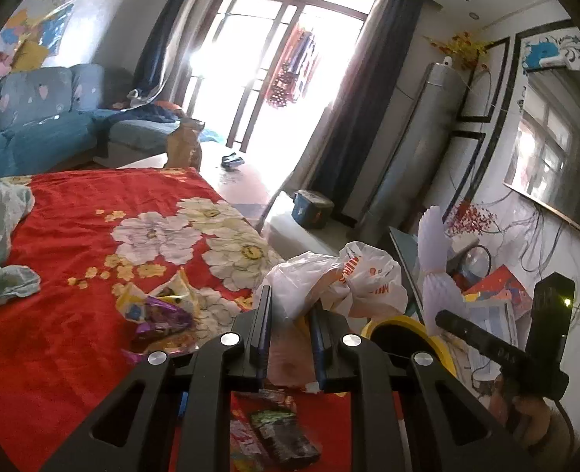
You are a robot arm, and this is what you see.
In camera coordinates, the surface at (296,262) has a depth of 0.13 meters.
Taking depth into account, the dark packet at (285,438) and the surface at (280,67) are 3.10 meters apart.
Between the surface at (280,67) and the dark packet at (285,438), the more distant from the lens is the surface at (280,67).
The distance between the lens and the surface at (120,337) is 0.20 meters.
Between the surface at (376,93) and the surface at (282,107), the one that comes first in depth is the surface at (376,93).
